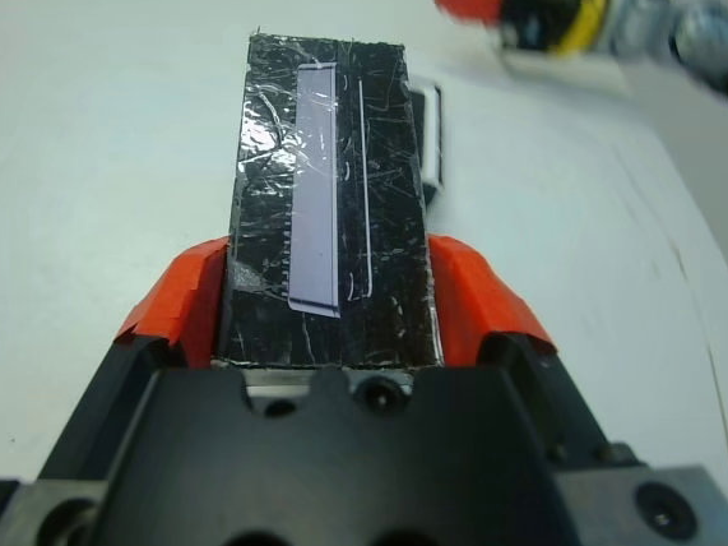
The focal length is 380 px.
Q: how far is it the spot at (x=451, y=86) to the spot at (x=379, y=139)
(in cm) Roughly is fine. Format: JSON
A: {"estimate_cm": 24}
Q: From where the camera stands, is the spot at (x=451, y=86) or the spot at (x=367, y=87) closer? Format: JSON
A: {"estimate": "spot at (x=367, y=87)"}
Q: Depth estimate for the spot at (x=389, y=203), please. (in cm) Roughly is fine. Format: JSON
A: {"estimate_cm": 12}
